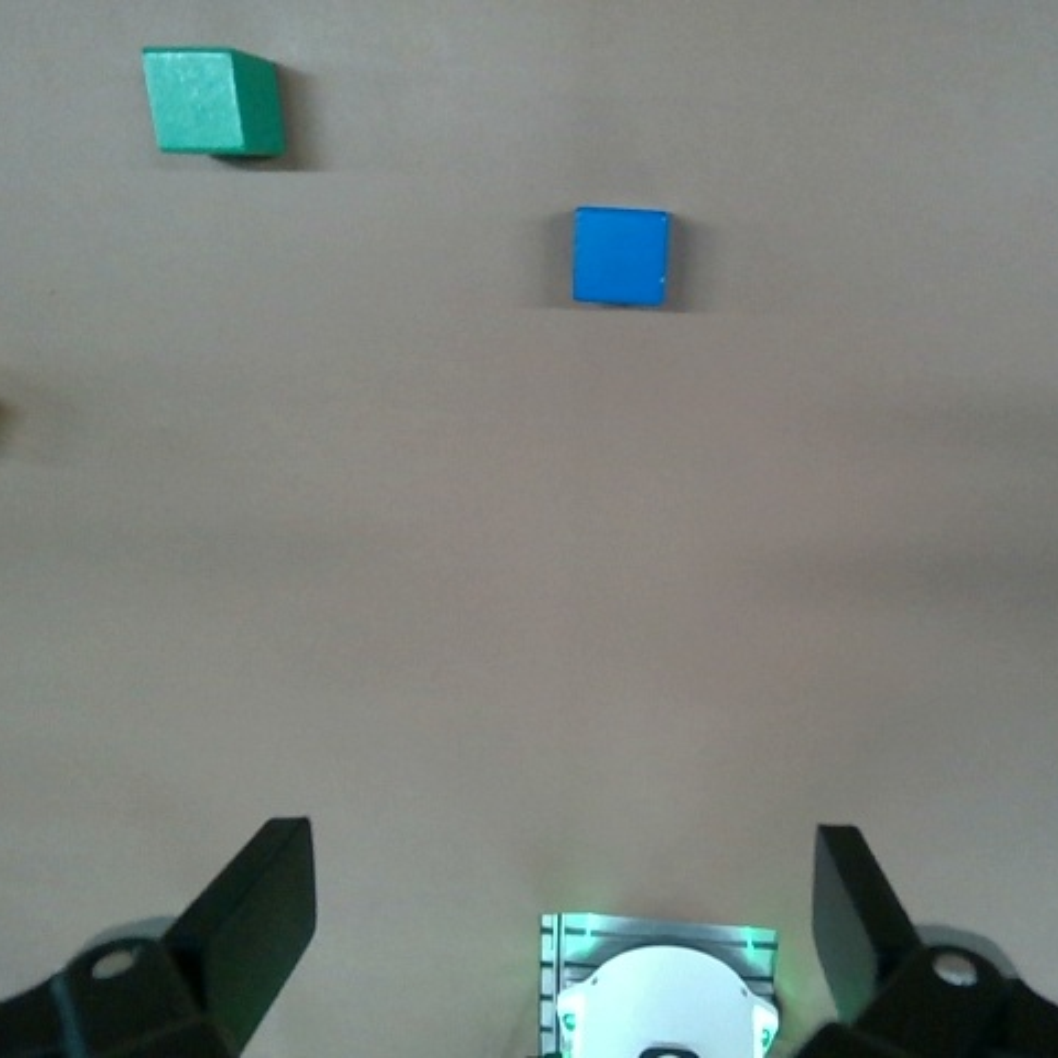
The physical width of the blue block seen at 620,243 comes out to 0.05 metres.
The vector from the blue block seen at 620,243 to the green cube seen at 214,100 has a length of 0.23 metres.
